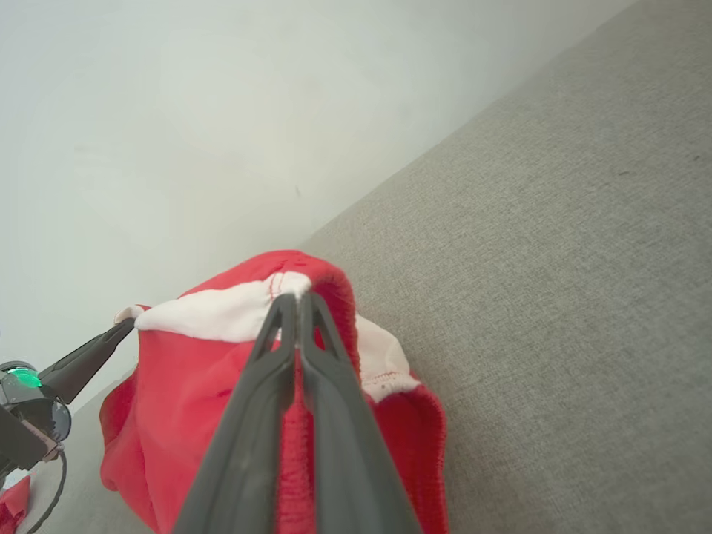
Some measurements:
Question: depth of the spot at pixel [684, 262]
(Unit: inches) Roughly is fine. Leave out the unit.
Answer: 6

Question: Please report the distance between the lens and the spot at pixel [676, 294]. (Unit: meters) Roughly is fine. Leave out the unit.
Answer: 0.15

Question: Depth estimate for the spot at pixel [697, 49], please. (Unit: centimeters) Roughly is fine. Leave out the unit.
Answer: 22

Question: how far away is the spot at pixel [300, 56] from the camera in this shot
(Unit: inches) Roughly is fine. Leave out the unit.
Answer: 16

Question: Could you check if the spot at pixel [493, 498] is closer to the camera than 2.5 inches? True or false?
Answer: False

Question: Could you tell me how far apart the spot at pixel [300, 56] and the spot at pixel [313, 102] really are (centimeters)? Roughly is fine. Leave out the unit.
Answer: 5

